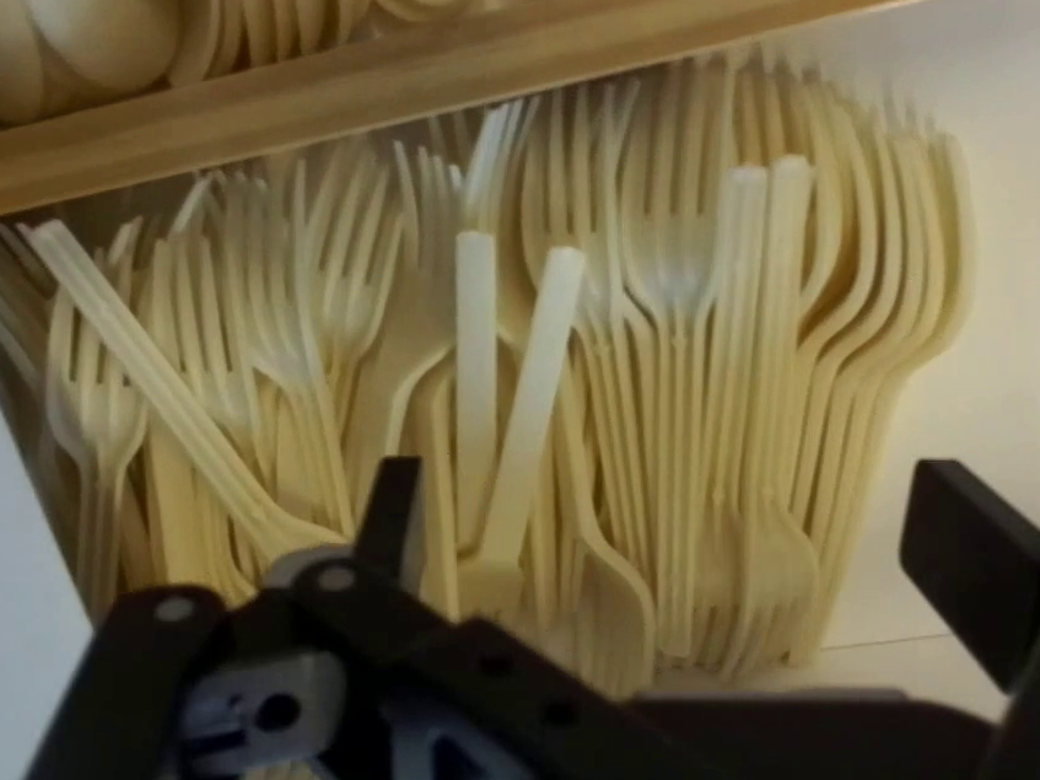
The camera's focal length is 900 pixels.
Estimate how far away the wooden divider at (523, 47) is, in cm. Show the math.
Actual span ≈ 1.6 cm
Opposite edges: (514, 6), (534, 91)
Apparent span = sqrt((534 - 514)^2 + (91 - 6)^2) = 87 px
Distance from the camera = focal length * actual span / apparent span = 900 * 1.6 / 87 = 16.6 cm
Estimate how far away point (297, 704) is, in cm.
11.5
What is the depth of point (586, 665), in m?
0.27
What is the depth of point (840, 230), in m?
0.22
